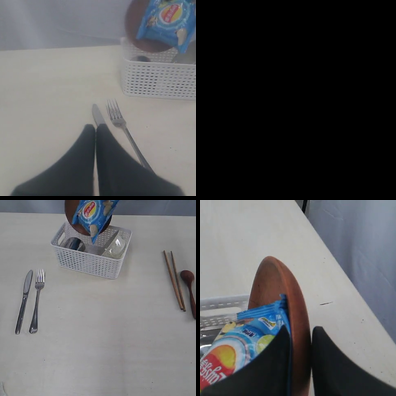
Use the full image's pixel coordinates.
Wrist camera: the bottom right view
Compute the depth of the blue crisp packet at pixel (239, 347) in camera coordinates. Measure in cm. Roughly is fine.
Somewhere near 12 centimeters.
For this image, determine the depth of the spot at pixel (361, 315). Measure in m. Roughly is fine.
0.35 meters or so.
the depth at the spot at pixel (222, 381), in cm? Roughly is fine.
It's about 6 centimeters away.
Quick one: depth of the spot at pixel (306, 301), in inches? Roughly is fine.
That's 14 inches.
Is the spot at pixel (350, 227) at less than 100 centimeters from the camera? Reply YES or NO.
YES
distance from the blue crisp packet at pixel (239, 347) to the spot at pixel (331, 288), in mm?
They're about 271 millimeters apart.
